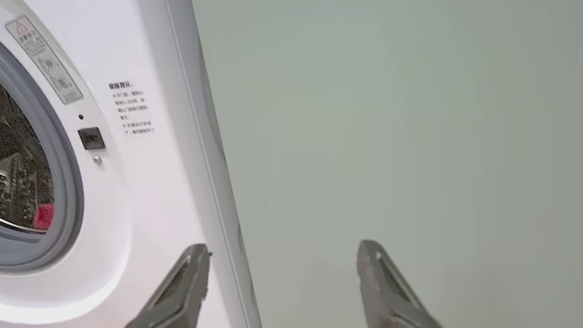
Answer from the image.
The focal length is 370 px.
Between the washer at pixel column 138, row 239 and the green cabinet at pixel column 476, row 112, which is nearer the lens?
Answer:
the green cabinet
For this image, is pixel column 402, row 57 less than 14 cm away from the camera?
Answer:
no
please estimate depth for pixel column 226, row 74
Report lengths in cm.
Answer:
31.5 cm
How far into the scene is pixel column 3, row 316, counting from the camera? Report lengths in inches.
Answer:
19.5 in
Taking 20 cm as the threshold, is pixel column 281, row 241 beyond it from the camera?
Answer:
yes
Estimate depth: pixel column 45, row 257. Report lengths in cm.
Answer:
45.2 cm
